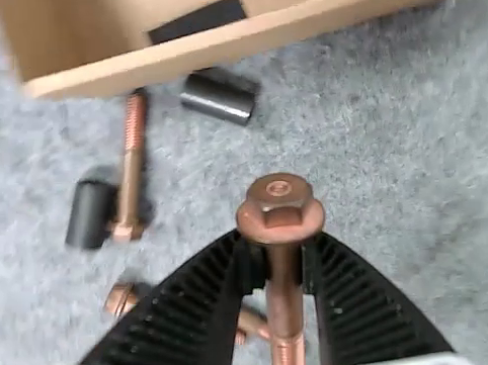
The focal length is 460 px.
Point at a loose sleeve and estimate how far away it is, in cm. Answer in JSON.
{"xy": [219, 95], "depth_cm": 22.5}
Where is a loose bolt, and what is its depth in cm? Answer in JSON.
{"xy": [132, 167], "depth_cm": 23.3}
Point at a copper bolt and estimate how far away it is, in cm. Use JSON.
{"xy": [278, 211], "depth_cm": 11.4}
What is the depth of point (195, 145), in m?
0.243
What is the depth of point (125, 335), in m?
0.088
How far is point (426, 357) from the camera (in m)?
0.079
